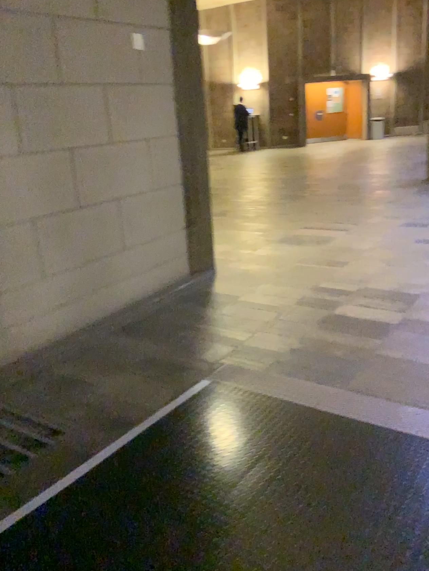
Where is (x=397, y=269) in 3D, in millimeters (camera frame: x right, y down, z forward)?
(1556, -132, 4615)

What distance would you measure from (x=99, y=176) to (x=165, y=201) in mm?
807

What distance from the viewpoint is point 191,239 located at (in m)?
4.79

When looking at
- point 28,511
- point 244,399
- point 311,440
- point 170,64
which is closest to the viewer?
point 28,511

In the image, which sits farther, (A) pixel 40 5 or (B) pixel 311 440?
(A) pixel 40 5

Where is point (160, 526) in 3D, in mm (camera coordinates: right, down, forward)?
(-184, 822, 1867)

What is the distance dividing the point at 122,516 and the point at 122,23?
329cm

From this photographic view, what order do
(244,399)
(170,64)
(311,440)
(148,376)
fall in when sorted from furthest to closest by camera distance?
(170,64) → (148,376) → (244,399) → (311,440)

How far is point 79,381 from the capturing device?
3.09 m

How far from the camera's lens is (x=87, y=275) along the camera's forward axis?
12.6 feet

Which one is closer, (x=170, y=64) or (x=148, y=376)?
(x=148, y=376)

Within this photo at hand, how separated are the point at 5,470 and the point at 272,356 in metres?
1.59

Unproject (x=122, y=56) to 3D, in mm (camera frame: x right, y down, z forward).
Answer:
(-666, -1661, 3840)

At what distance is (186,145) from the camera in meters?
4.54

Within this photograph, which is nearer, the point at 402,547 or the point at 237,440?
the point at 402,547

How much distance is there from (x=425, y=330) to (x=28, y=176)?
268 cm

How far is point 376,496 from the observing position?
201 cm

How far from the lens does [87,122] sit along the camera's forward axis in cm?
365

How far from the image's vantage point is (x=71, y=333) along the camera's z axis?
3.70 meters

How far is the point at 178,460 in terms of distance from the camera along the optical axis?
2.27 meters

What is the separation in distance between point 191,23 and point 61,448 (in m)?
3.46

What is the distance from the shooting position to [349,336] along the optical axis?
11.4ft

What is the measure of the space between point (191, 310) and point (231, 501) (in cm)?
218
